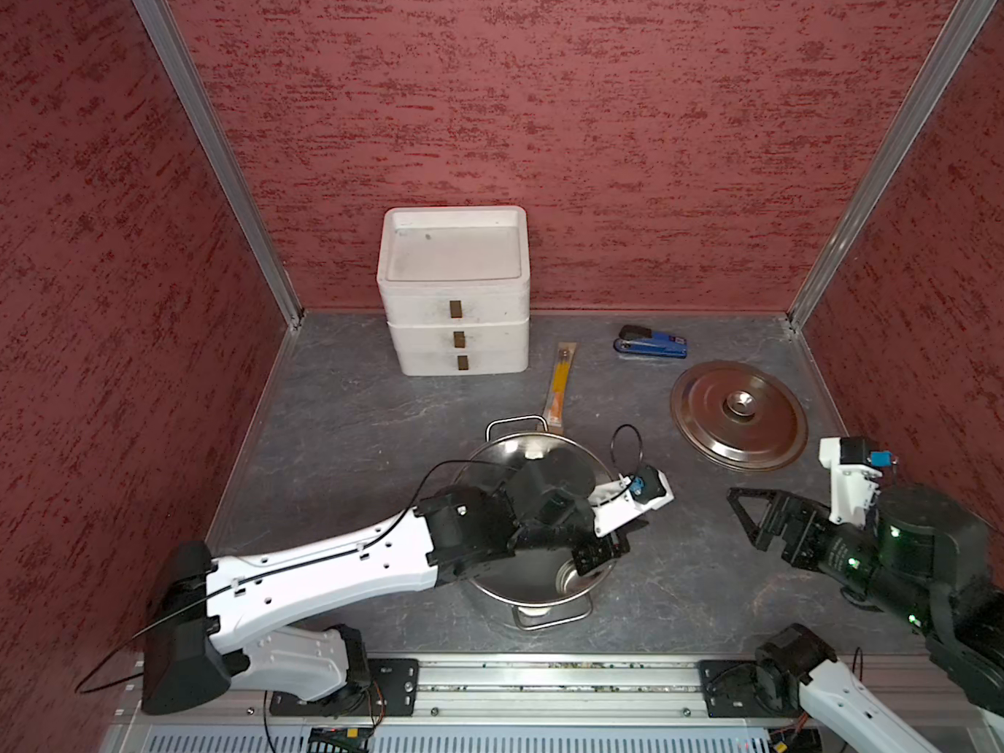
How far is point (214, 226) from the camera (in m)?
0.964
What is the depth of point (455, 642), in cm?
79.7
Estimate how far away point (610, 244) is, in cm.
112.2
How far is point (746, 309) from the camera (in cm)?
127.2
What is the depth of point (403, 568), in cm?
45.9
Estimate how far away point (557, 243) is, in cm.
111.9
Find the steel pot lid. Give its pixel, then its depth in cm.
(740, 416), 103.8 cm
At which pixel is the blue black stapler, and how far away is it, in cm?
(635, 339), 118.6 cm
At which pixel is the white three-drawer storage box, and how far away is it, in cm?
(454, 283), 93.1 cm
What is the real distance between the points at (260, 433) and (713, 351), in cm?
97.2
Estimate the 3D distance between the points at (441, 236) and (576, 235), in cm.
28.0
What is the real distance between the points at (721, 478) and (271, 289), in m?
1.021
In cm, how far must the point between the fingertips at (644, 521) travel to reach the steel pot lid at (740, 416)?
48.2
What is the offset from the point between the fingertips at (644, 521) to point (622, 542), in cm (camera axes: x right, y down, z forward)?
-4.4, -0.3, -8.4
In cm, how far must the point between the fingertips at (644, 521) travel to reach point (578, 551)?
10.4
